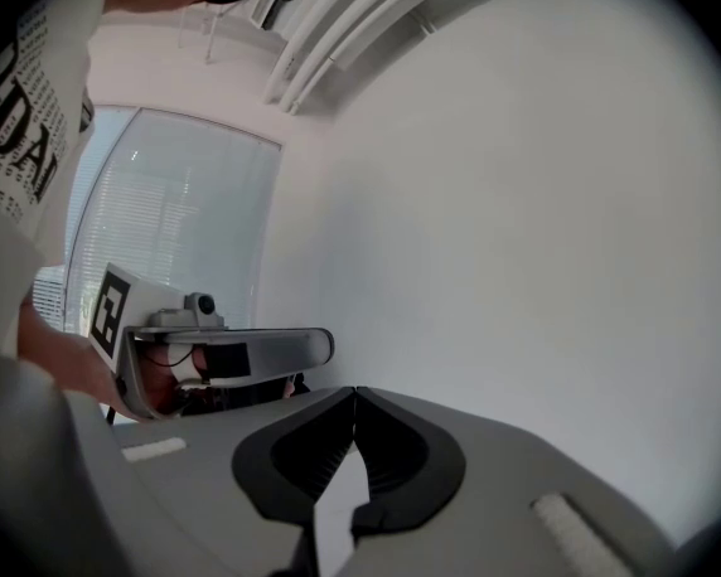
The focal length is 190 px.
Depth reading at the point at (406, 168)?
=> Somewhere near 0.696 meters.
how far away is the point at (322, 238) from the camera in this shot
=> Looks like 1.154 meters.
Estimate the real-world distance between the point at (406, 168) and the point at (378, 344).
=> Straight line: 0.714 meters.
